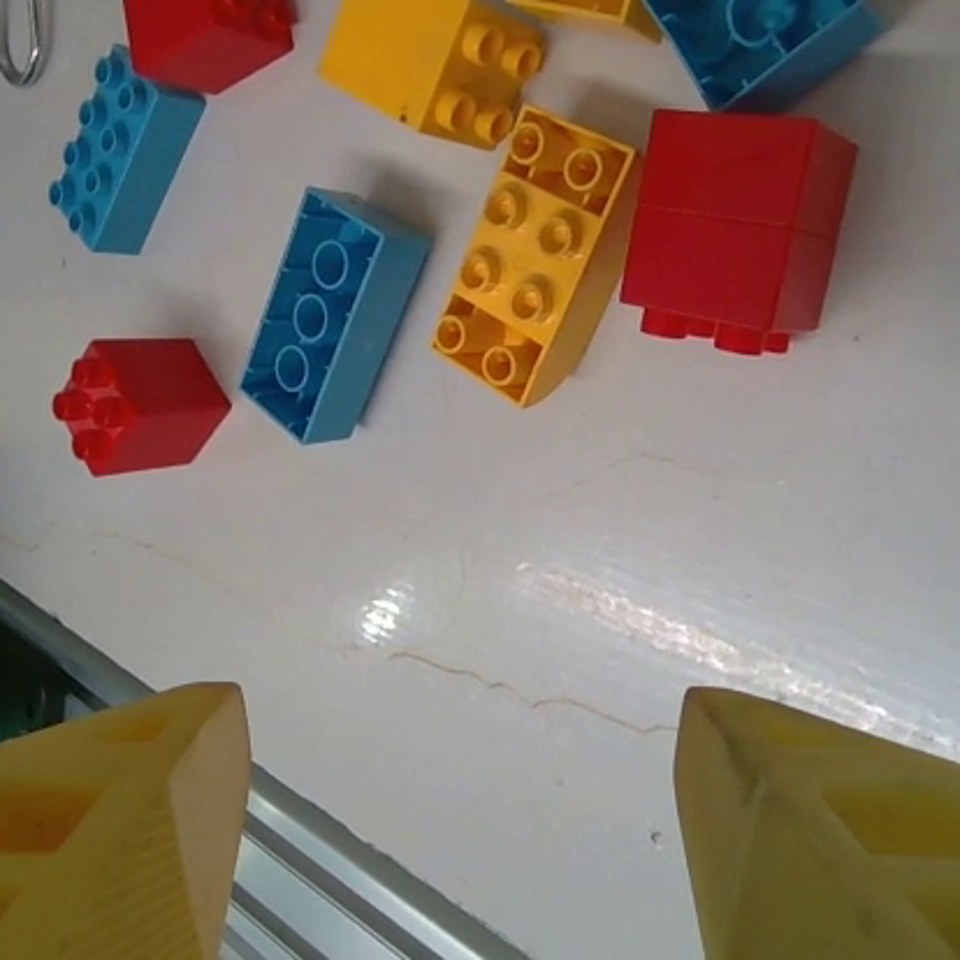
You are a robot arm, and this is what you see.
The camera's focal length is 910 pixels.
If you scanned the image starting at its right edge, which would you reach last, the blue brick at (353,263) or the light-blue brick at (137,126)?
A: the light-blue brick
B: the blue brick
A
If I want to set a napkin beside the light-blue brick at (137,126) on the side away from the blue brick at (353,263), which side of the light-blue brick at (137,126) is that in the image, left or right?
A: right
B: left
B
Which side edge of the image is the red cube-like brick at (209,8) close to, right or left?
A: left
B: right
A
